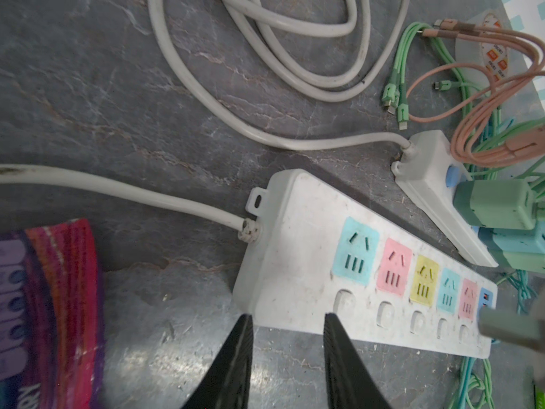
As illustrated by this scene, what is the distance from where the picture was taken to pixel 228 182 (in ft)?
0.440

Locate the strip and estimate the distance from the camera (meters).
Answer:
(309,247), 0.124 meters

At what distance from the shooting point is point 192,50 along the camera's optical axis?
0.405 ft

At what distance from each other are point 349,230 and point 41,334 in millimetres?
140

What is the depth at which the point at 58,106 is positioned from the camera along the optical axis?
100 millimetres

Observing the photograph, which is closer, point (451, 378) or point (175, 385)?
point (175, 385)

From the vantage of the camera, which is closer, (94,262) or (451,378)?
(94,262)

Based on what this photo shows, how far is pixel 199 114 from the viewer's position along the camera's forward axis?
0.413 ft

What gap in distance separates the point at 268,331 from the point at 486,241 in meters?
0.237

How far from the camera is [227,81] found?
0.132 meters

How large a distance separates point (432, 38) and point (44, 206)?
1.085 feet

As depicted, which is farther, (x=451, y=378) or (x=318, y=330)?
(x=451, y=378)

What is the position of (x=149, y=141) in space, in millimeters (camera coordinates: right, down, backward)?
(-60, -29, -115)

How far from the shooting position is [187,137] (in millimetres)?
123

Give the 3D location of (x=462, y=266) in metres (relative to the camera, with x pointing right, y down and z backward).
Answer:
(0.181, 0.055, -0.208)

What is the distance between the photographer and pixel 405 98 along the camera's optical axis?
19.9 centimetres

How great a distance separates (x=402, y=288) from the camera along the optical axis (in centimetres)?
16.4

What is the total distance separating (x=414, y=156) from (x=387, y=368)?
0.179m
